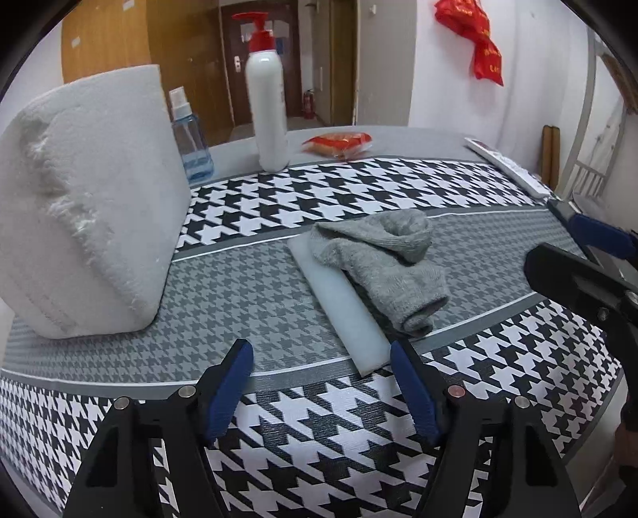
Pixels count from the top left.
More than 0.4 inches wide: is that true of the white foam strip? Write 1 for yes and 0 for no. 1
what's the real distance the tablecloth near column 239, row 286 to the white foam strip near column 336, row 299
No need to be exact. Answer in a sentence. The direct distance between the tablecloth and the white foam strip works out to 3 inches.
